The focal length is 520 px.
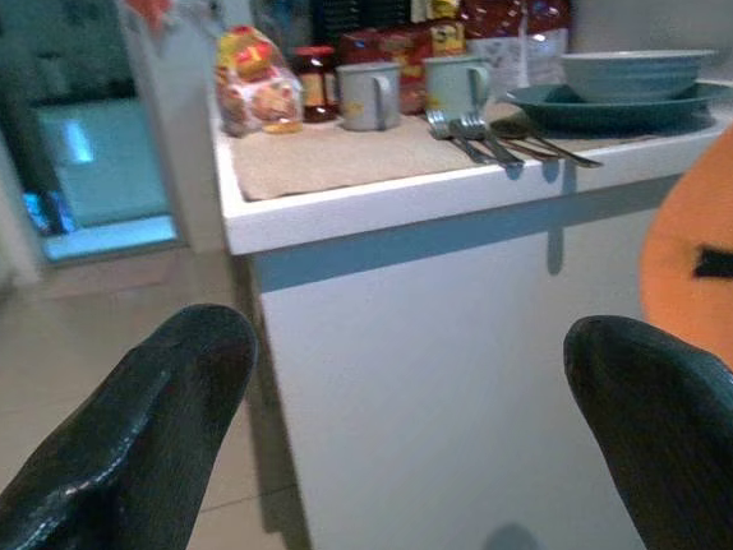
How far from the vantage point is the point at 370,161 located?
529mm

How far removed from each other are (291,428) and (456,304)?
21.2 cm

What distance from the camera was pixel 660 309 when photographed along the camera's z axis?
11.20 inches

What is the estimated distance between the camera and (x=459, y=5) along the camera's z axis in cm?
81.0

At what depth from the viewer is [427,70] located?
2.298ft

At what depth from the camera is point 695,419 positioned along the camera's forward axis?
68 mm

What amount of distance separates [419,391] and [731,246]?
0.350 m

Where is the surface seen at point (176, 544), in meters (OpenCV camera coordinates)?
(-0.027, 0.038, 0.073)

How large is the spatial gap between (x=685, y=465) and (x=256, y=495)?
3.766 ft

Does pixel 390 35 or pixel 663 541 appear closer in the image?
pixel 663 541

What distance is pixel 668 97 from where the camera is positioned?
1.875ft

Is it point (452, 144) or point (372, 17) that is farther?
point (372, 17)

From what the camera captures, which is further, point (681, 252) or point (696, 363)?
point (681, 252)

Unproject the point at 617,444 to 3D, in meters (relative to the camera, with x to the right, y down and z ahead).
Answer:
(0.041, 0.028, 0.085)

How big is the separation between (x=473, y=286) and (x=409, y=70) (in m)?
0.408

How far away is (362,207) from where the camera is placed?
43.5cm

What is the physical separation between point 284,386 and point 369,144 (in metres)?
0.294

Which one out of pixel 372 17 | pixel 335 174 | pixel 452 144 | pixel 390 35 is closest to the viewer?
pixel 335 174

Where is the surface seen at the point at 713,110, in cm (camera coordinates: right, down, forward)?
(40.2, -19.1, 59.9)

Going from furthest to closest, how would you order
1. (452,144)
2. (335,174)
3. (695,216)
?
1. (452,144)
2. (335,174)
3. (695,216)

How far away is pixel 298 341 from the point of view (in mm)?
494

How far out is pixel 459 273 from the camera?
1.685ft
